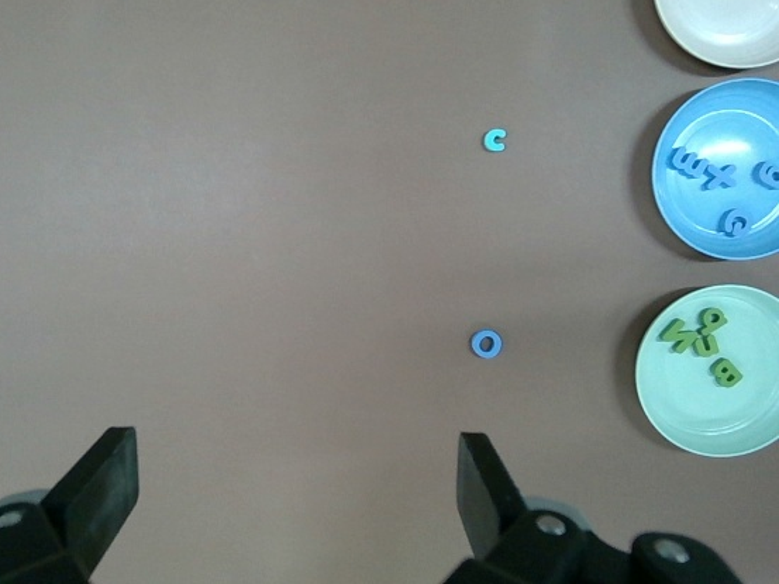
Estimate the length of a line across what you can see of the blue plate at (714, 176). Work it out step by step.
Actual size ~ 18.8 cm
Edges: (715, 86), (715, 256)
Size in pixels = 256 - 86 = 170 px
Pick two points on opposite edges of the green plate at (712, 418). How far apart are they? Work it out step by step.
Actual size ~ 19.2 cm
Edges: (707, 289), (707, 455)
Size in pixels = 455 - 289 = 166 px
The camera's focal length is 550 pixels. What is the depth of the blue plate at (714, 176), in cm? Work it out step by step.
Depth = focal length * actual size / size in pixels = 550 * 18.8 / 170 = 60.8 cm
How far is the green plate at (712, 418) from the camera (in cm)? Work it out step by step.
Depth = focal length * actual size / size in pixels = 550 * 19.2 / 166 = 63.6 cm
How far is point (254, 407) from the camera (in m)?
0.653
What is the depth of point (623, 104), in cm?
61.7
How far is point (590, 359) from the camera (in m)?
0.638
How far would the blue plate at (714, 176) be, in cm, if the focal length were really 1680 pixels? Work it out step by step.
Depth = focal length * actual size / size in pixels = 1680 * 18.8 / 170 = 185.8 cm
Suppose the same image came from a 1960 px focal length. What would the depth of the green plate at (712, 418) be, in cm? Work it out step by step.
Depth = focal length * actual size / size in pixels = 1960 * 19.2 / 166 = 226.7 cm
